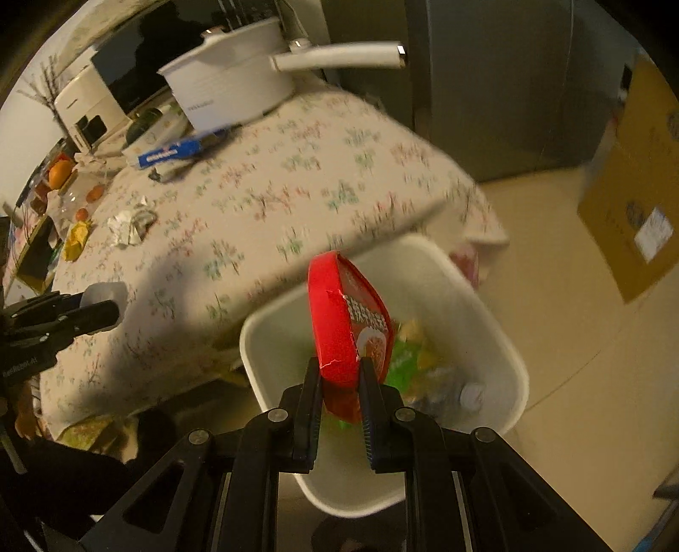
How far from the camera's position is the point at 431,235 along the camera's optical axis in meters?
0.259

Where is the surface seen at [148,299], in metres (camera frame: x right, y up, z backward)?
(-0.212, 0.000, -0.233)

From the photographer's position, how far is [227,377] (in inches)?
14.41

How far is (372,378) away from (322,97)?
1.518 feet

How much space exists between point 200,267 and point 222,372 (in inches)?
7.06

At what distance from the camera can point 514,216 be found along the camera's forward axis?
1.798ft

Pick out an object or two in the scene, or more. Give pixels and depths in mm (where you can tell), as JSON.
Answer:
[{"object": "blue box", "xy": [178, 153], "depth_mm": 296}, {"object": "white trash bin", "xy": [488, 323], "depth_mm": 214}, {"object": "long handle", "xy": [346, 57]}, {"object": "red instant-noodle cup", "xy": [344, 319], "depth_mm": 112}, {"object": "yellow wrapper", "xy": [77, 240]}]

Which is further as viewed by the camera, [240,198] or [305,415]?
[240,198]

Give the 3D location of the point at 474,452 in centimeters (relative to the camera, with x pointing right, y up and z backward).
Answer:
(3.8, -4.3, -5.8)

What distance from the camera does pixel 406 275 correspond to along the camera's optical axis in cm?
30.5

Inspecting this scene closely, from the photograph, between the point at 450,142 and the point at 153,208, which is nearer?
the point at 153,208

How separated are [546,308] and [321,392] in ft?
1.914

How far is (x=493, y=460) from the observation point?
0.051 metres

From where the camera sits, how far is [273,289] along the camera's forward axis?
22.6 centimetres

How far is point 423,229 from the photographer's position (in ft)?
0.827

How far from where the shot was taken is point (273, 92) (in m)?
0.331

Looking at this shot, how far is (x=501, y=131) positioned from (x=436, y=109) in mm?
210

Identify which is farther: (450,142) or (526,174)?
(526,174)
